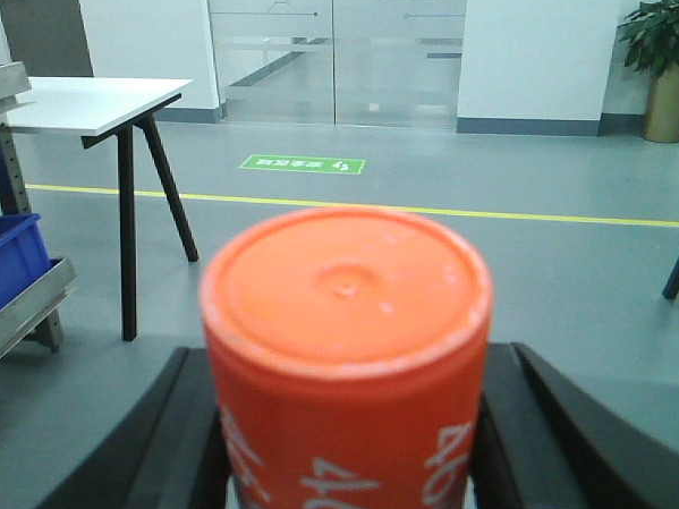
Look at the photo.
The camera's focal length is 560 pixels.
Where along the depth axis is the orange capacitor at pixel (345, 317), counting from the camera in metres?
0.08 meters
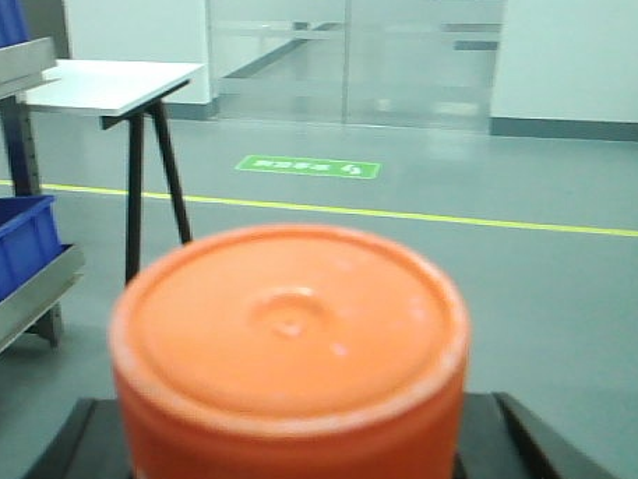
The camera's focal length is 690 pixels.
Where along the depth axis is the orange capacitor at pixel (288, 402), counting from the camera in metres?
0.07 meters
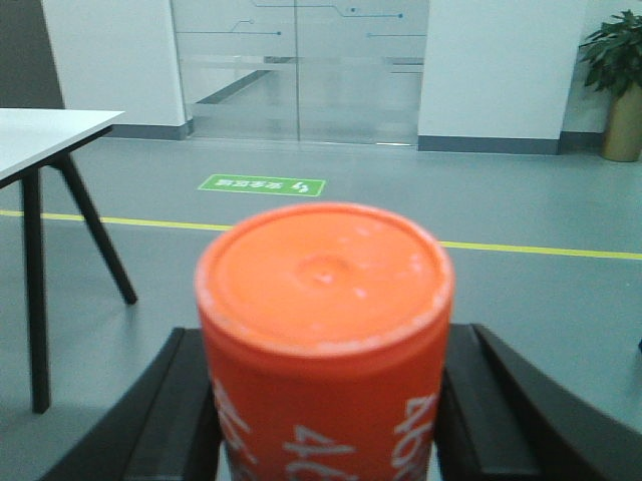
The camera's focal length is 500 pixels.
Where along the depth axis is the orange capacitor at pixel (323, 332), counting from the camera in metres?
0.07 meters
